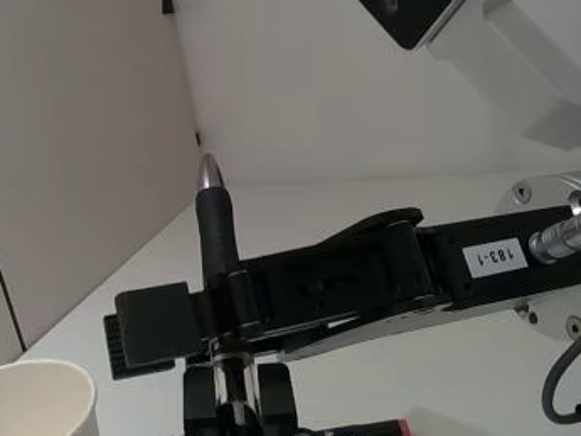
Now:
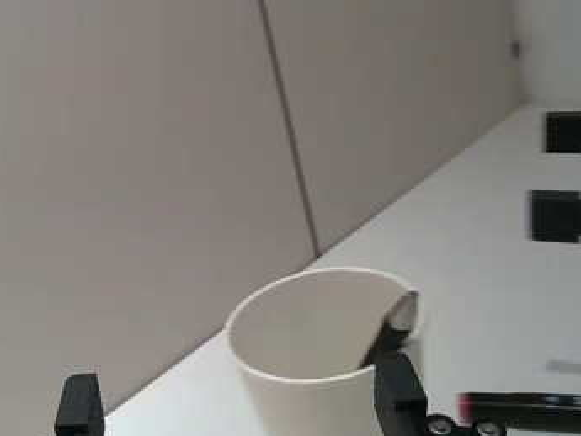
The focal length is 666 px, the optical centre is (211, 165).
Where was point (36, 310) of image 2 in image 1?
out of view
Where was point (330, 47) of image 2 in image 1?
[21, 146]
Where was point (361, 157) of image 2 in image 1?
[59, 248]
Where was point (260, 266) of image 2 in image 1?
out of view
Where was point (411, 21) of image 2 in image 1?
[100, 118]
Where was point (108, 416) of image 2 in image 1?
out of view
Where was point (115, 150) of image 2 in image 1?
out of view
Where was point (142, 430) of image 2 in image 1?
out of view
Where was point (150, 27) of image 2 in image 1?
out of view
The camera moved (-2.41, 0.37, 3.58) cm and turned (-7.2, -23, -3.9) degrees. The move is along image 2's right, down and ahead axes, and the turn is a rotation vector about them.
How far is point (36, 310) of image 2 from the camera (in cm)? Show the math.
In image 1: out of view, so can't triangulate
Estimated depth ≈ 40.7 cm
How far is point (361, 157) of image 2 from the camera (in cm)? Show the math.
In image 1: (59, 248)
Lens distortion: small
Without the rotation = (59, 248) rotated by (7.2, 23, 3.9) degrees = (328, 161)
Shift in x = 328 − 361 = -33 px
Pixels from centre = 328 − 211 = 117 px
Depth = (focal length × move right − pixels from centre × move ahead) ÷ shift = (666 × (-2.41) − 117 × 3.58) ÷ (-33) = (-1605.06 − 418.86) ÷ (-33) = -2023.92 ÷ (-33) = 61.3 cm
